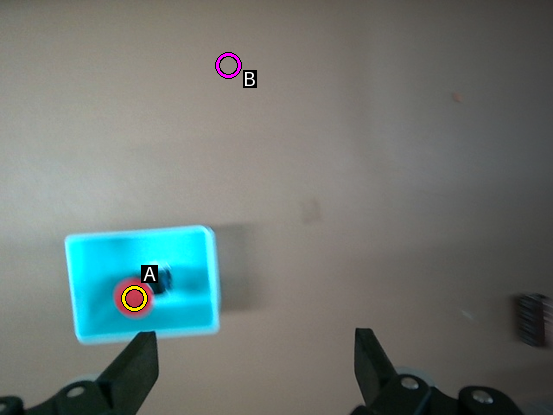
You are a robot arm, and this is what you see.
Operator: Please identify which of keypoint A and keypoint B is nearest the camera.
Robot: keypoint A
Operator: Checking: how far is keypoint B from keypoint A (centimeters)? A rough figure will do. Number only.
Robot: 28
